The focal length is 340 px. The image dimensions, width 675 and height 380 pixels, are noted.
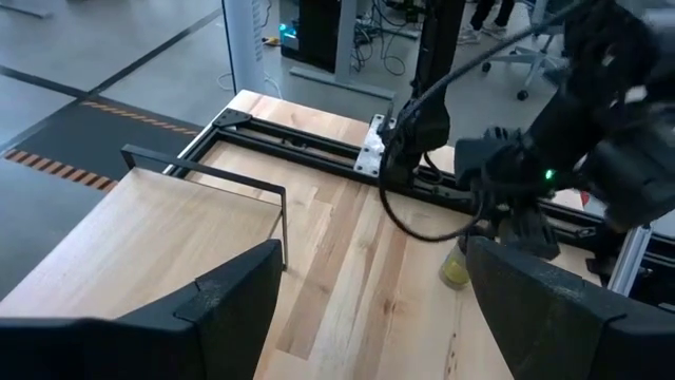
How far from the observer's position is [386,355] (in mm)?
447

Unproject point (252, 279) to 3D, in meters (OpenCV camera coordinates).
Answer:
(-0.021, 0.020, 0.081)

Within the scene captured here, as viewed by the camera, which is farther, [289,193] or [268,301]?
[289,193]

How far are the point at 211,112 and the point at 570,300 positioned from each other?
2265mm

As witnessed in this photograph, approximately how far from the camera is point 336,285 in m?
0.506

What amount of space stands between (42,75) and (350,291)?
275.2cm

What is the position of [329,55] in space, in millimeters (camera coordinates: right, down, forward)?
(-75, -991, 2451)

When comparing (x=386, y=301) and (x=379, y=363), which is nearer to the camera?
(x=379, y=363)

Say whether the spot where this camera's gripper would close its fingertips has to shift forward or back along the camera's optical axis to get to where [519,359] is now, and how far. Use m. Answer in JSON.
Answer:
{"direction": "back", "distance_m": 0.030}

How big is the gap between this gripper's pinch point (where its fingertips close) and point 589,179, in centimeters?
27.5

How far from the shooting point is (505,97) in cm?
255.4

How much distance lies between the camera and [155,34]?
272.9 centimetres

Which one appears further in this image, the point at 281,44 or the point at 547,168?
the point at 281,44

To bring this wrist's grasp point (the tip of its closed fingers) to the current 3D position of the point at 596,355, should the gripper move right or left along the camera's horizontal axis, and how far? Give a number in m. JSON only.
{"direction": "right", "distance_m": 0.034}

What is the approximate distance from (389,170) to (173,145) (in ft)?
5.196

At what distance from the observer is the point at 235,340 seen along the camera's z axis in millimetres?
73

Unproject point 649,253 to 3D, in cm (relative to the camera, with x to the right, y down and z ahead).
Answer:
(54.1, 10.6, 59.0)

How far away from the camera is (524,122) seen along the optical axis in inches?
92.43

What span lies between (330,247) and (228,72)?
226.4 centimetres

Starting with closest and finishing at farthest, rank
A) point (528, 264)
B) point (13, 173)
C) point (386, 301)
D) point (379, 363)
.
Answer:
point (528, 264) → point (379, 363) → point (386, 301) → point (13, 173)

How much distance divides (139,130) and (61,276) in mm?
1848

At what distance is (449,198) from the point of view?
0.623 meters

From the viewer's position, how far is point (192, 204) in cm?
39.4

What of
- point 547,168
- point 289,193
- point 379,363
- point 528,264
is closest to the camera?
point 528,264

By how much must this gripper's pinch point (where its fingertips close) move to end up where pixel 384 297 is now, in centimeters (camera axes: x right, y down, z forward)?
(5.5, 13.4, 39.3)

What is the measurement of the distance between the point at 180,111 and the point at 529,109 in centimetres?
240.5

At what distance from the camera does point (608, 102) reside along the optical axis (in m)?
0.260
